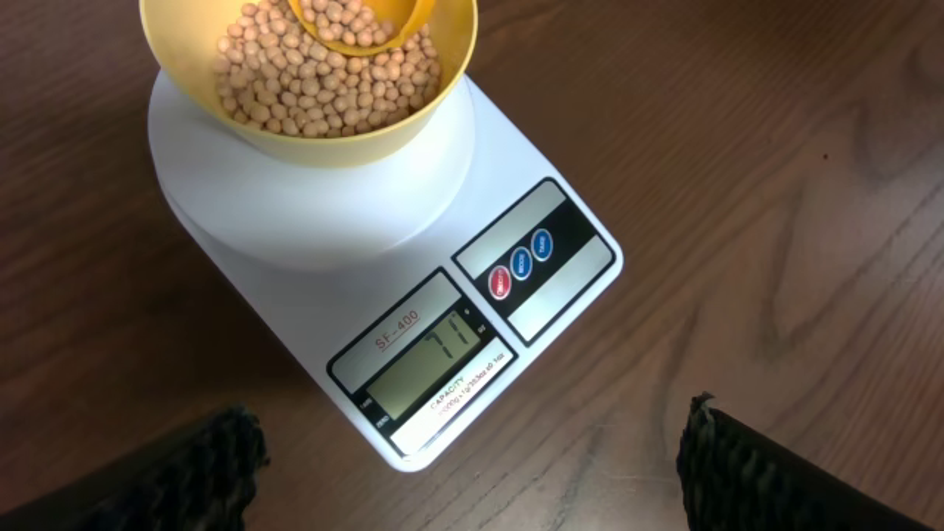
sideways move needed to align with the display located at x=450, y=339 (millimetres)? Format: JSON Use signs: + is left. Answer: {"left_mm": 11}
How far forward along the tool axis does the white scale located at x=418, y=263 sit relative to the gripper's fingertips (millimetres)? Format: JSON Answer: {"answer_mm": 127}
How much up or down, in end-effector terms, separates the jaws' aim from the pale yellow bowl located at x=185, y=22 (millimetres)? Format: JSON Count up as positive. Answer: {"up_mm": 76}
